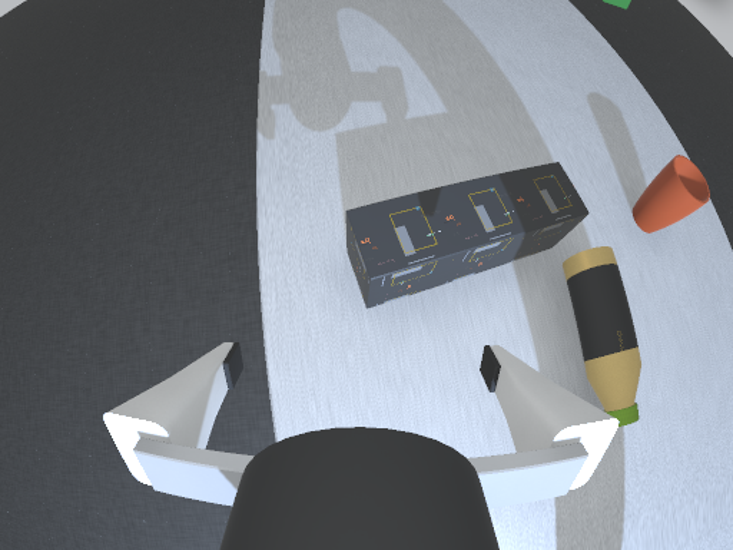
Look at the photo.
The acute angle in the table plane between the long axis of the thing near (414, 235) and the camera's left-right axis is 18°.
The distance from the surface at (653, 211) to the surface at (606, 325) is 0.156 m.
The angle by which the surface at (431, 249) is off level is 0°.
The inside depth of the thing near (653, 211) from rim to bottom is 0.081 m.
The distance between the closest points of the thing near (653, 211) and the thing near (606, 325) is 0.089 m.
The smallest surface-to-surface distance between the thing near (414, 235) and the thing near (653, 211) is 0.119 m.
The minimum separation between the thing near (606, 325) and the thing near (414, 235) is 0.019 m.
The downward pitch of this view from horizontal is 69°.
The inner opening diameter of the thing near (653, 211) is 0.050 m.
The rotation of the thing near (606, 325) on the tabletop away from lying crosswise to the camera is 85°.
